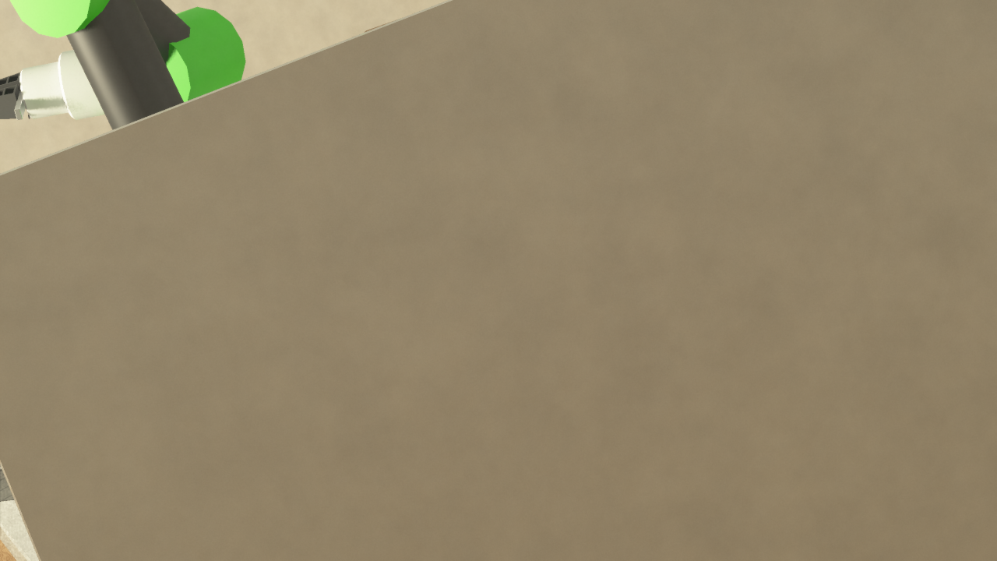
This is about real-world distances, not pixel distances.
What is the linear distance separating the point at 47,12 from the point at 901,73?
105.2 cm

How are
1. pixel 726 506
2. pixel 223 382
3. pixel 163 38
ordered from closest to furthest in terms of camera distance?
pixel 223 382 < pixel 726 506 < pixel 163 38

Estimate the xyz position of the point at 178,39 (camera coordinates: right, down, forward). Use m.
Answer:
(-0.339, -0.255, 2.818)

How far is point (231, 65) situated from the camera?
2.88 metres

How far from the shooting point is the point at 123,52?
8.896 ft

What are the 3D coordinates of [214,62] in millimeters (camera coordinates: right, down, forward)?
(-305, -234, 2853)

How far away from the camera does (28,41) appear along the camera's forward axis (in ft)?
18.71

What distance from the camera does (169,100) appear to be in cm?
273.1

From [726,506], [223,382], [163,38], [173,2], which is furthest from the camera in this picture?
[173,2]

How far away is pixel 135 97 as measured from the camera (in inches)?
106.93

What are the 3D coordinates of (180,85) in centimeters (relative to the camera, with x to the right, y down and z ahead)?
(-33.7, -20.7, 281.8)

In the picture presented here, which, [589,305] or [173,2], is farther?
[173,2]

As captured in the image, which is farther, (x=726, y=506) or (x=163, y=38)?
(x=163, y=38)

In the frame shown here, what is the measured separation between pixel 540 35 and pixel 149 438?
39.7 centimetres

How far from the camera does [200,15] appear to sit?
2.88m

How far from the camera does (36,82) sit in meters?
2.86

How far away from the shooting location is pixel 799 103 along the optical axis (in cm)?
196.0

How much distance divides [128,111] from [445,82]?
90.7cm

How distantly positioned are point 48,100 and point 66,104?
2.1 centimetres

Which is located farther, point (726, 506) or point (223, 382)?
point (726, 506)

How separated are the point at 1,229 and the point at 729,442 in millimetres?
554

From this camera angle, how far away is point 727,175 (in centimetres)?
194.6

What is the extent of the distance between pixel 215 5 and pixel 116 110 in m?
3.27
